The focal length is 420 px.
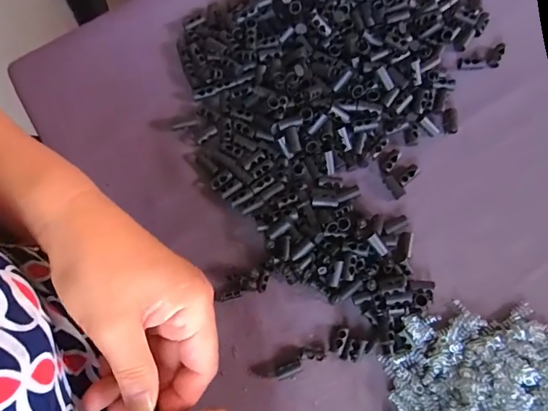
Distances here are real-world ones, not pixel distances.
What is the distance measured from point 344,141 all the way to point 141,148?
0.504ft

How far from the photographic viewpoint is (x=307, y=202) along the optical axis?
29.7 centimetres

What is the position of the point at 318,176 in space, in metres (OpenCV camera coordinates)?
(0.033, -0.021, 0.308)

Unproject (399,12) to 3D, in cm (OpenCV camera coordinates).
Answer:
(9.8, -15.0, 32.6)

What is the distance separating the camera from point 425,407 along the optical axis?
10.52 inches

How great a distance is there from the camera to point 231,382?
280 mm

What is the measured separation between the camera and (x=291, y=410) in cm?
27.8

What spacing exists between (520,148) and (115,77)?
320 millimetres

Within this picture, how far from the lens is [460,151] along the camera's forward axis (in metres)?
0.316

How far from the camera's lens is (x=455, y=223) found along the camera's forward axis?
1.000 ft

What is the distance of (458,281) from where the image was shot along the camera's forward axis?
0.965 ft

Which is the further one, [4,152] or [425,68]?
[425,68]

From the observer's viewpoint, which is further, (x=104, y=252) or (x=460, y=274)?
(x=460, y=274)

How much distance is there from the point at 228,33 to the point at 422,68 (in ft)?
0.494

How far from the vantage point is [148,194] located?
307mm

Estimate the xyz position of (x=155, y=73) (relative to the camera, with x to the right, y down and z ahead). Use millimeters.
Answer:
(-95, -105, 334)

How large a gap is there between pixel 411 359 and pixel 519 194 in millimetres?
147

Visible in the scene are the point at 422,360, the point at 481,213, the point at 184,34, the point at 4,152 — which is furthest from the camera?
the point at 184,34

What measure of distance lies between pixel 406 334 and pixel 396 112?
15.9cm

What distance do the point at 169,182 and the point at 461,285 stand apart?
8.76 inches

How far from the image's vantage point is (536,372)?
0.263 metres

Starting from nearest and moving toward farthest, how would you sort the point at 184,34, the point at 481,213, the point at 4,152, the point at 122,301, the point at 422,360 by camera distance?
the point at 122,301 → the point at 4,152 → the point at 422,360 → the point at 481,213 → the point at 184,34

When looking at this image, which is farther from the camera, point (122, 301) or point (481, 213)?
point (481, 213)
